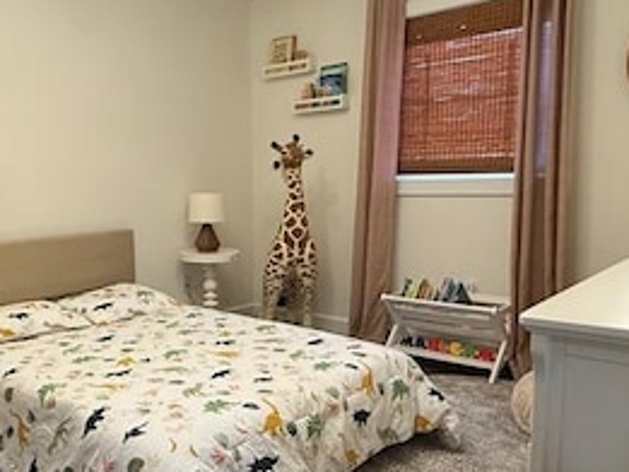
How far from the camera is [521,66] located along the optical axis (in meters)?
3.56

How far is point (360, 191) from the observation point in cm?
412

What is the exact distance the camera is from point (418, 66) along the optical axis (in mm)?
4014

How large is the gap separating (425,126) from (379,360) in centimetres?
190

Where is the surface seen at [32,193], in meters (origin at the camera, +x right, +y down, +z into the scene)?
(-1.56, -0.24, 3.25)

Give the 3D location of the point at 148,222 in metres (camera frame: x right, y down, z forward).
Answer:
(-1.09, -0.08, 3.95)

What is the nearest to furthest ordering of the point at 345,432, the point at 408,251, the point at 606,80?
the point at 345,432
the point at 606,80
the point at 408,251

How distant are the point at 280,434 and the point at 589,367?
923mm

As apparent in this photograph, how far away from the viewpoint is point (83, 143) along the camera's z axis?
11.5ft

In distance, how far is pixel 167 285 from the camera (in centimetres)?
412

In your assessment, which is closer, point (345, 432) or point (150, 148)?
point (345, 432)

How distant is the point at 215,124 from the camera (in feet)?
14.5

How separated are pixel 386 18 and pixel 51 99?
6.52 ft

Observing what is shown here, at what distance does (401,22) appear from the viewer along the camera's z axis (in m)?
3.93

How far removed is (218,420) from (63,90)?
2336 millimetres

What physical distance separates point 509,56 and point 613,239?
108 cm

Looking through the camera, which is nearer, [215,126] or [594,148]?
[594,148]

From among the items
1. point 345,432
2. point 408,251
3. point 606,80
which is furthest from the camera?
point 408,251

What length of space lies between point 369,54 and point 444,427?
225cm

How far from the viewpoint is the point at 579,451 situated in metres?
1.45

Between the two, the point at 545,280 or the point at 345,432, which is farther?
the point at 545,280

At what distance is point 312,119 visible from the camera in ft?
14.5

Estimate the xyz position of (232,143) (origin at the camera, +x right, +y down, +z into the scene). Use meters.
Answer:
(-0.63, -0.66, 4.55)
